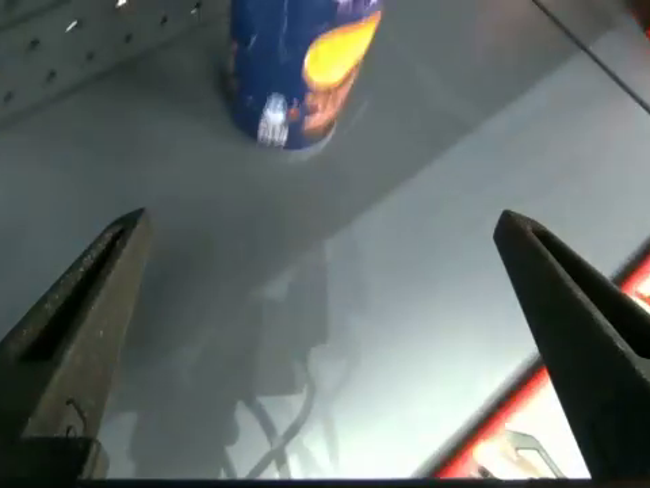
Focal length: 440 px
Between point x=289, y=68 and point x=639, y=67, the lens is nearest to point x=289, y=68.
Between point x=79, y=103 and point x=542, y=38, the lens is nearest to point x=79, y=103.
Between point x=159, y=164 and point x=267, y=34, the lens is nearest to point x=267, y=34.
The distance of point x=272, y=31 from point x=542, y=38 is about 9.6 inches.
